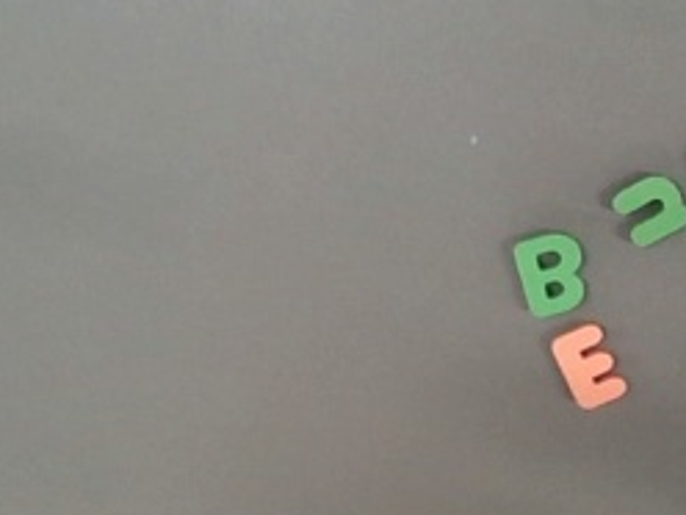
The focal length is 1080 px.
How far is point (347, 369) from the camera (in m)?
0.442
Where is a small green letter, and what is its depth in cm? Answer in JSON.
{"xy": [546, 258], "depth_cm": 42.6}
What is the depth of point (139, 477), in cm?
45.9
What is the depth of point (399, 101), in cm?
41.8
